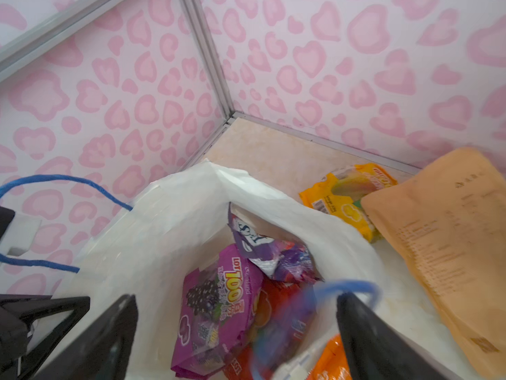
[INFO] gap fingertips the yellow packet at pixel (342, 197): 38.6 cm
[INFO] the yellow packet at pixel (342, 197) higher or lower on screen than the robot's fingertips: higher
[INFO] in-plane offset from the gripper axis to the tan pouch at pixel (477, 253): 32.9 cm to the right; 13.8 cm down
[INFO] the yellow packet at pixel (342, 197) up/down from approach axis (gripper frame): 13.7 cm down
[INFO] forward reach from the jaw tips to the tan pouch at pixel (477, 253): 16.6 cm
